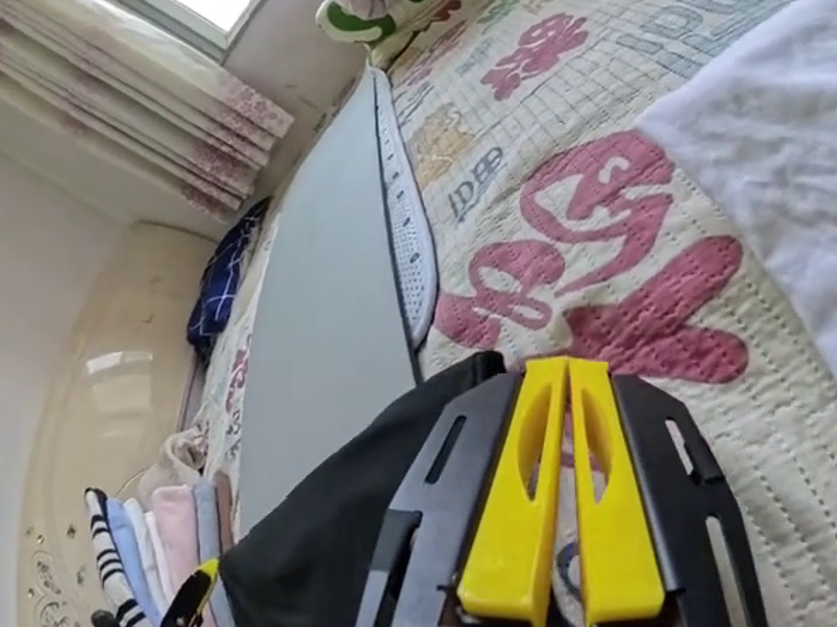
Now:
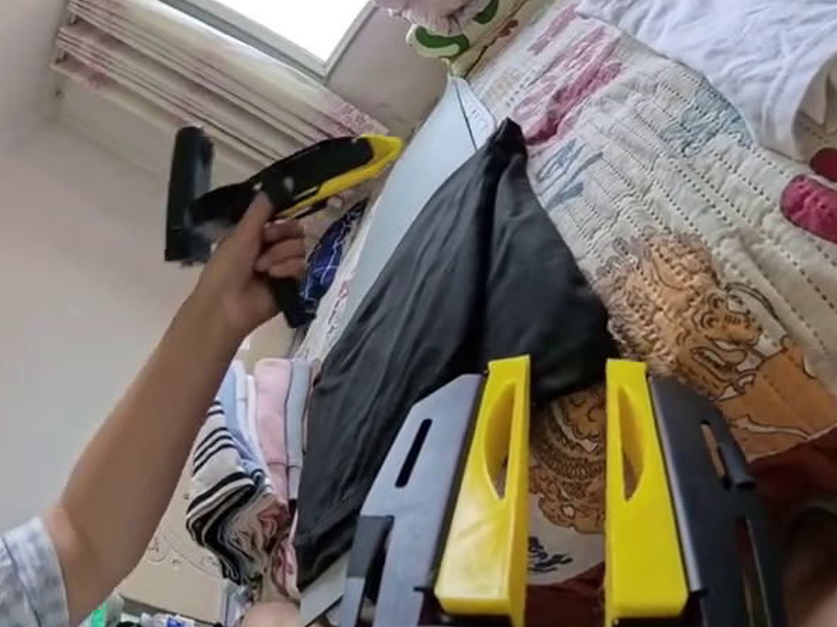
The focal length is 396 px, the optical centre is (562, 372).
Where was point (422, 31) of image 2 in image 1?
[335, 9]
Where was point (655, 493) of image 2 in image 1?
moved
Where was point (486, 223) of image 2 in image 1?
out of view
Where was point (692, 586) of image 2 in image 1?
on the gripper
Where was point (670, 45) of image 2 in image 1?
out of view
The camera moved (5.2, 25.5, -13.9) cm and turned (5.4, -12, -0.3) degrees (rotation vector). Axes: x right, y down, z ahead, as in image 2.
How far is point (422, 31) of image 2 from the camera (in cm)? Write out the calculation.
Match in image 1: (335, 9)
Lens distortion: too large to triangulate
Estimated depth ≈ 84.5 cm
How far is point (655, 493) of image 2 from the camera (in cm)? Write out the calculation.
Match in image 1: it moved, so can't triangulate
Estimated depth ≈ 7.6 cm
